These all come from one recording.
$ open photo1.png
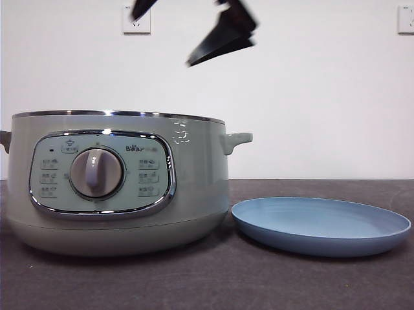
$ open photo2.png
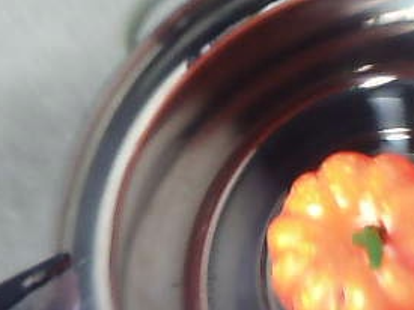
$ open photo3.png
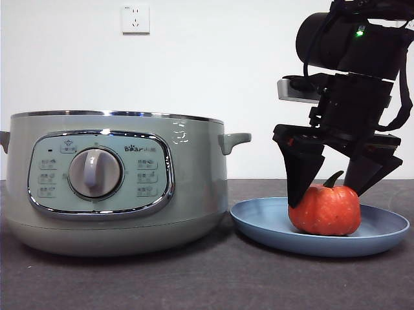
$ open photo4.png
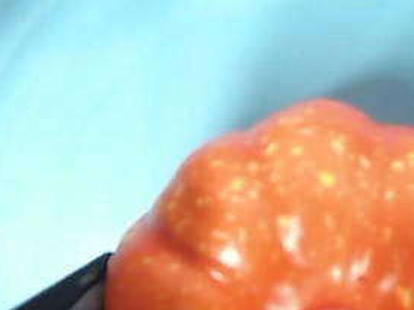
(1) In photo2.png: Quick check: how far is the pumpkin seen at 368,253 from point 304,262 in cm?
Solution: 2.5
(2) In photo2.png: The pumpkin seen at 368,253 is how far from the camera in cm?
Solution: 24.2
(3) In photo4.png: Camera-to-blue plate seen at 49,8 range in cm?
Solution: 17.1
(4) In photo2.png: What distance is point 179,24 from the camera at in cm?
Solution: 27.3
